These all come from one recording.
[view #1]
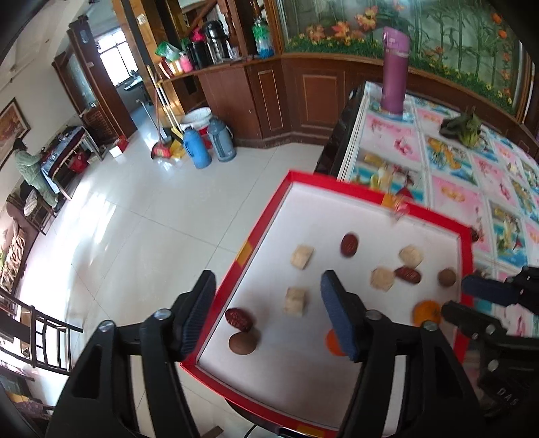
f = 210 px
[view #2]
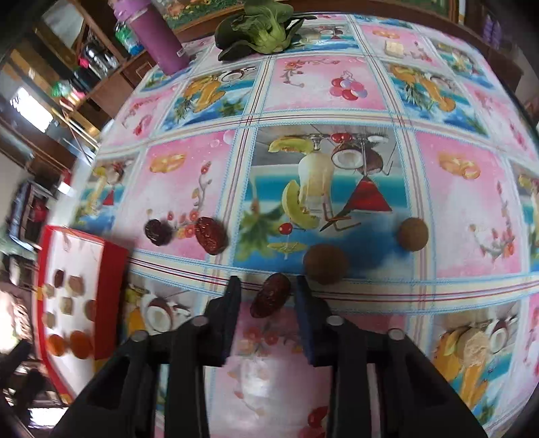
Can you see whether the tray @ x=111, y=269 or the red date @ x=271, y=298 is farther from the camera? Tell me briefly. the tray
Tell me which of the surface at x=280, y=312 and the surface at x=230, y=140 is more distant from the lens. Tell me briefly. Probably the surface at x=230, y=140.
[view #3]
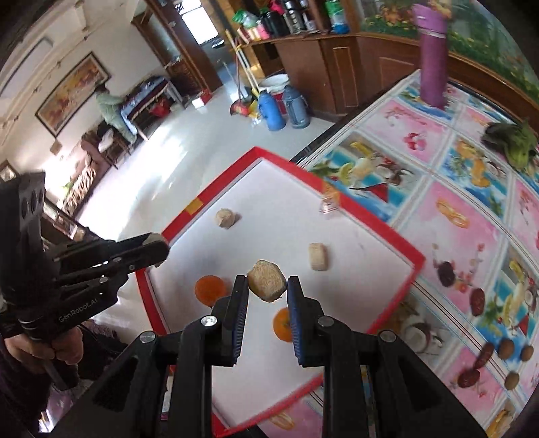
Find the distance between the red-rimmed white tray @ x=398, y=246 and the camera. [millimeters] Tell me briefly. The depth is 172 millimeters.
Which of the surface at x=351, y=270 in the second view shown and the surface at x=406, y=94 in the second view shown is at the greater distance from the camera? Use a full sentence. The surface at x=406, y=94 in the second view shown is more distant.
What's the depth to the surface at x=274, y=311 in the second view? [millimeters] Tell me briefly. Depth: 118 millimeters.
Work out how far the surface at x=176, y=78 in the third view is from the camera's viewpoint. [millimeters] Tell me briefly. It's roughly 3095 millimeters from the lens.
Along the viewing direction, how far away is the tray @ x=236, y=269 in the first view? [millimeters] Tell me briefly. About 204 millimeters from the camera.
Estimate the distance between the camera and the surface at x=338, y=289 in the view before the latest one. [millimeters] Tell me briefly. Maybe 120 millimeters.
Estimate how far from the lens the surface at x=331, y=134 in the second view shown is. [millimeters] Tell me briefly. Approximately 155 millimeters.
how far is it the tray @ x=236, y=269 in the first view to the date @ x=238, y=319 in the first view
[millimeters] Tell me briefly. Best guess: 50 millimeters.
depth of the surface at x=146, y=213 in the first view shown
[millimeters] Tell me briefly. About 1437 millimeters.
